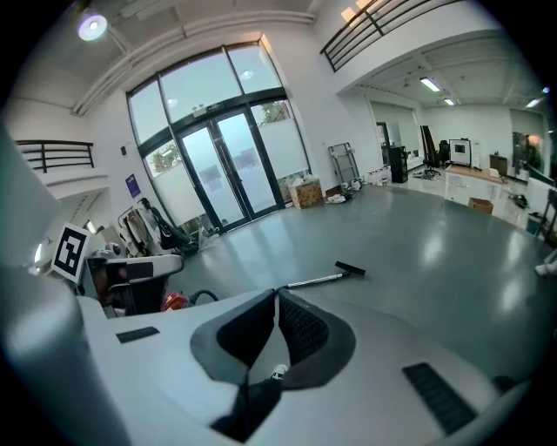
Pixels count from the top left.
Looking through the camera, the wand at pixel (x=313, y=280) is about 1.05m away.
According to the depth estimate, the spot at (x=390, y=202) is 1.76m from the camera.
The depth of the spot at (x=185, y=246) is 2.44m.
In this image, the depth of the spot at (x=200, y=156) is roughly 2.32m.
